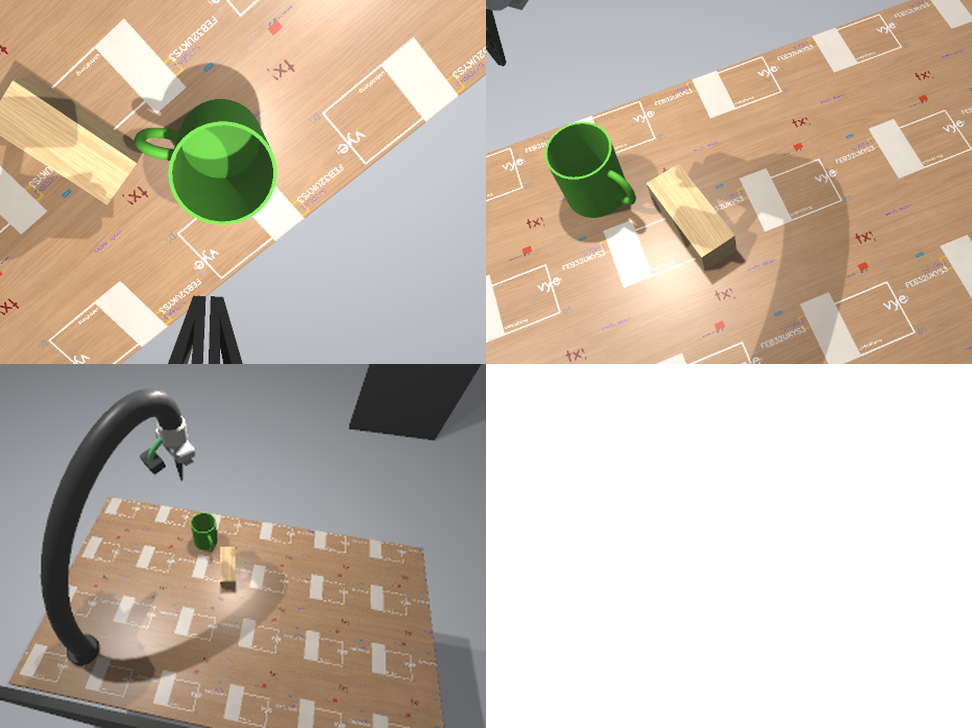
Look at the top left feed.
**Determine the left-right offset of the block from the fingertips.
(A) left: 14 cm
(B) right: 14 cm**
A

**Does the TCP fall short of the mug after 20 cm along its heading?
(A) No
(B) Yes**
B

